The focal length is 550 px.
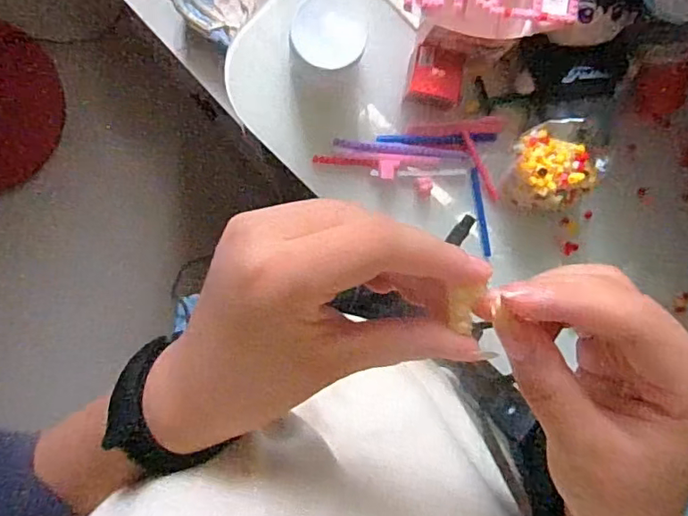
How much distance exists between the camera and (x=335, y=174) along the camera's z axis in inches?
24.20

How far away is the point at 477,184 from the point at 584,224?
13.8 centimetres

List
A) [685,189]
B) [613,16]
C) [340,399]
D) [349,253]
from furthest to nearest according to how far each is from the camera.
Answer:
1. [685,189]
2. [613,16]
3. [340,399]
4. [349,253]

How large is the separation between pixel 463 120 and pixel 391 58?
0.109 metres

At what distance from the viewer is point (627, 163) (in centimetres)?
63.2

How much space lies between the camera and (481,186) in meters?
0.622

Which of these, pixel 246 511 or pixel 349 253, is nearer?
pixel 349 253

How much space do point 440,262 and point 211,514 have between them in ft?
0.425

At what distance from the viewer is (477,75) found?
0.594m

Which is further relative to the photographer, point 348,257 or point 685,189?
point 685,189

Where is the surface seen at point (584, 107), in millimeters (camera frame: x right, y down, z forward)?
(259, -162, 596)

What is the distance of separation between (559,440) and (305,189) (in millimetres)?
450

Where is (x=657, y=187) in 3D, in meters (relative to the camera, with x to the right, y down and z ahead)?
(0.355, -0.080, 0.628)

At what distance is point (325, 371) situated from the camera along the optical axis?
0.209 m

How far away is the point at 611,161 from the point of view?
0.634 metres

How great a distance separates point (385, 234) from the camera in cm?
18.4

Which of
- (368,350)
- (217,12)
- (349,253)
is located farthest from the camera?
(217,12)

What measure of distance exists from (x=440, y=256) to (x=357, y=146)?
17.14 inches

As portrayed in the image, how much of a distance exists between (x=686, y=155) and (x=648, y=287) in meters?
0.160

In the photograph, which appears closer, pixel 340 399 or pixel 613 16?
pixel 340 399

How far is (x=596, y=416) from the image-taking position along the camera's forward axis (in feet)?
0.665

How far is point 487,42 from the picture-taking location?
0.578 metres

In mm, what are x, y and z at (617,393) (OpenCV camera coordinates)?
(98, 49, 198)
